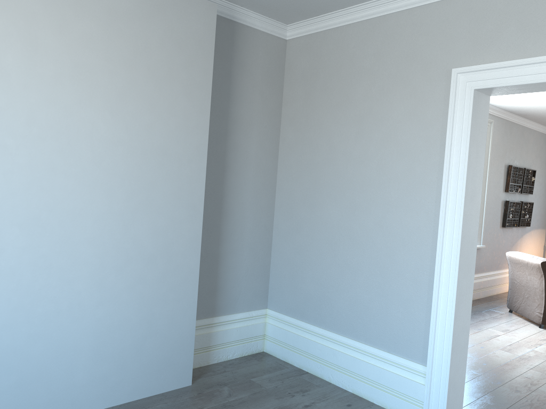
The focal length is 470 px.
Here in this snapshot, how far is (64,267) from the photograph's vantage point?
2.63 meters

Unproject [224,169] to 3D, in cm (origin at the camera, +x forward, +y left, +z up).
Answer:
(366, 37, 25)

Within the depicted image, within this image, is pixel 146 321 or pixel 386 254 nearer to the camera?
pixel 146 321

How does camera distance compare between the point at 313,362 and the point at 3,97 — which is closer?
the point at 3,97

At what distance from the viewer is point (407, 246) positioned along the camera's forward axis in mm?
3093

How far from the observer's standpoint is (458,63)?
2868 mm

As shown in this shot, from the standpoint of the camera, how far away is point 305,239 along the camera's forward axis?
12.4ft

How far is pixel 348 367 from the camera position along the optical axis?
3357 millimetres

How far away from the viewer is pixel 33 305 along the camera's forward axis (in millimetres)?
2535

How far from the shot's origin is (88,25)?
2618mm

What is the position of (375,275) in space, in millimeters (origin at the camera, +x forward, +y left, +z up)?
(3269, -706, -510)

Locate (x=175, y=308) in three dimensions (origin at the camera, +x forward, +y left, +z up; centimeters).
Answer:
(313, 64, -71)

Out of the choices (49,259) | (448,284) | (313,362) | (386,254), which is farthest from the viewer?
(313,362)

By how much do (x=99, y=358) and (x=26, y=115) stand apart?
144 centimetres

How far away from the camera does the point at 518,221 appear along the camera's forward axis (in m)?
7.61

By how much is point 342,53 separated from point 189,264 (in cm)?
191

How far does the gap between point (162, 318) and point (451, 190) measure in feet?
6.54

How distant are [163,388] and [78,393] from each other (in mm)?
567

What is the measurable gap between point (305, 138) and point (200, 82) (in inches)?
41.0

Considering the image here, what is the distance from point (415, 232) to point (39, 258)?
2231 mm

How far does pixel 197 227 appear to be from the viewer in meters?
3.20

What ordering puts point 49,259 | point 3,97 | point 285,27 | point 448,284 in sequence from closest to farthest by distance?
point 3,97, point 49,259, point 448,284, point 285,27

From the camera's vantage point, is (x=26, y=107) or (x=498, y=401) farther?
(x=498, y=401)
